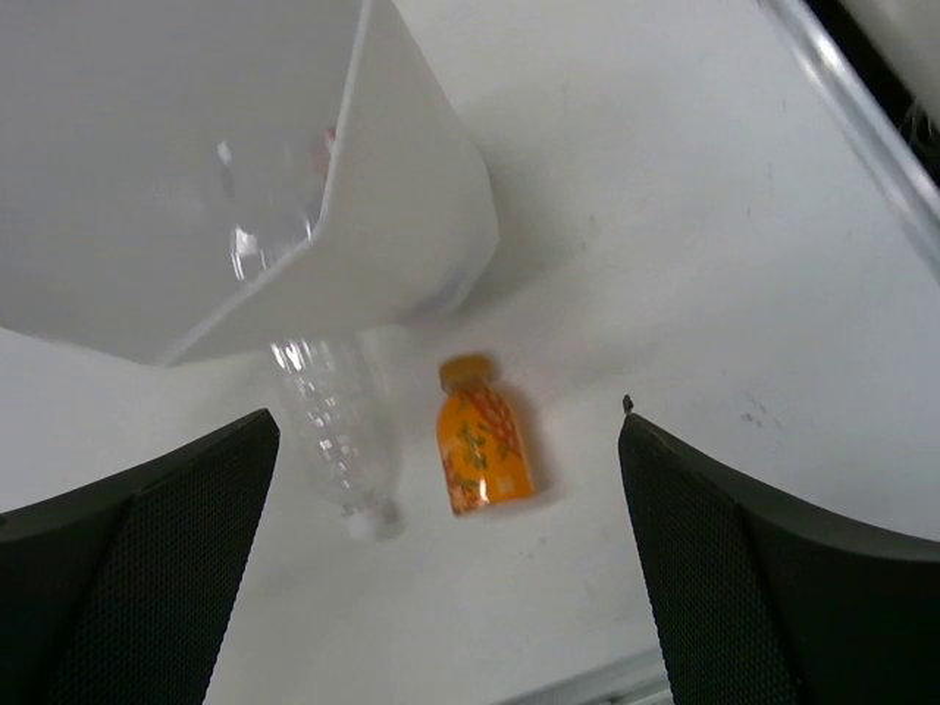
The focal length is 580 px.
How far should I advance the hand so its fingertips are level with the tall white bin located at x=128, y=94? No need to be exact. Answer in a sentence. Measured along the approach axis, the fingertips are short of the tall white bin located at x=128, y=94 by 23 cm.
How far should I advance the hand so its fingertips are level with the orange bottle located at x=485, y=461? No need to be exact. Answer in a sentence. Measured along the approach axis, the fingertips are short of the orange bottle located at x=485, y=461 by 12 cm.
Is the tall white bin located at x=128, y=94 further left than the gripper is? yes
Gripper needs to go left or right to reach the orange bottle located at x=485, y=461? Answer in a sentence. Relative to the end effector, the orange bottle located at x=485, y=461 falls on the right.
